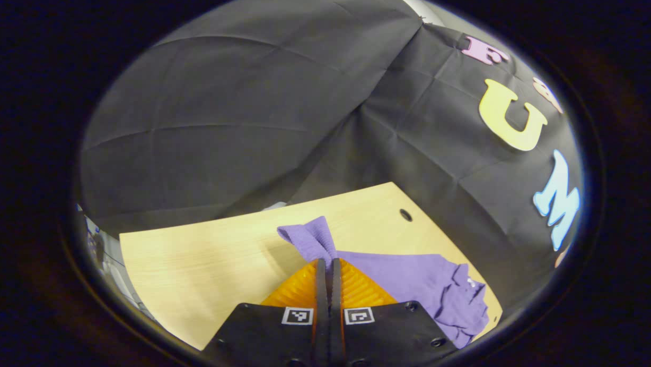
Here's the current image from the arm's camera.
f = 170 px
Prompt: Would you say the spot at pixel (299, 146) or the spot at pixel (334, 85) is farther from the camera?
Response: the spot at pixel (299, 146)

Prompt: Would you say the spot at pixel (320, 63) or the spot at pixel (285, 275) is farther from the camera?
Response: the spot at pixel (320, 63)

Prompt: Would you say the spot at pixel (291, 210) or the spot at pixel (342, 284) is farther from the camera?
Response: the spot at pixel (291, 210)

Prompt: Estimate depth: the spot at pixel (457, 167). In meters, please.
Response: roughly 0.531 m

Prompt: Length of the straight line joining the spot at pixel (291, 210) and the spot at pixel (457, 167) in meters?
Response: roughly 0.651 m

